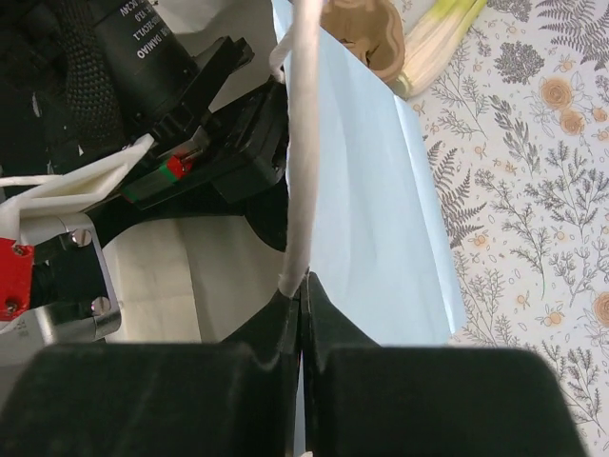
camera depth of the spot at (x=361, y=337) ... 8 centimeters.
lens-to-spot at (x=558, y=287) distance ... 42 centimeters.
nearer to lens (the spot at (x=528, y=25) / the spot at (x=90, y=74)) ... The spot at (x=90, y=74).
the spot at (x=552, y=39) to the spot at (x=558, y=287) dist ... 31 centimeters.
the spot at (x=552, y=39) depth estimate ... 47 centimeters.
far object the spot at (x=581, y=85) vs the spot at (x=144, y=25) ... The spot at (x=581, y=85).
